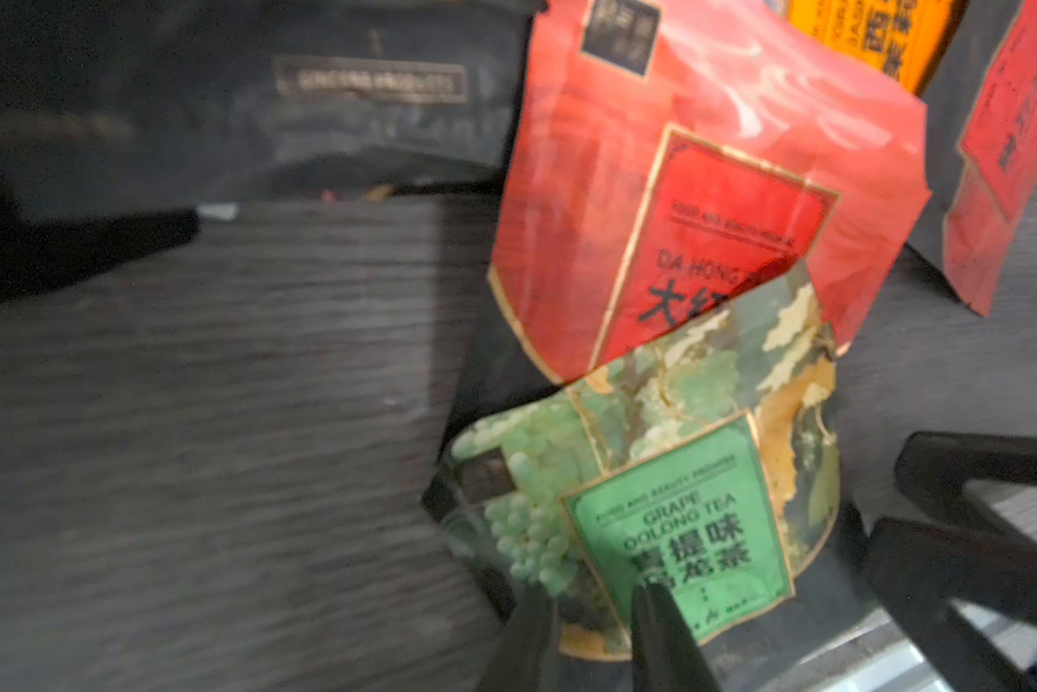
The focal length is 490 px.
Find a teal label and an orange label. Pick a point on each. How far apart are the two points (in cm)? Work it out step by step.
Teal label: at (672, 523), depth ~ 8.5 cm
Orange label: at (730, 213), depth ~ 7.6 cm
Difference across the image ~ 4.9 cm
Depth difference = 8.5 - 7.6 = 0.9 cm
Total distance = sqrt(difference across the image**2 + depth difference**2) = sqrt(4.9**2 + 0.9**2) = 5.0 cm
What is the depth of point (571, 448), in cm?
7.8
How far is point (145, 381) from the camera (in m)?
0.065
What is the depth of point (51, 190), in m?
0.043
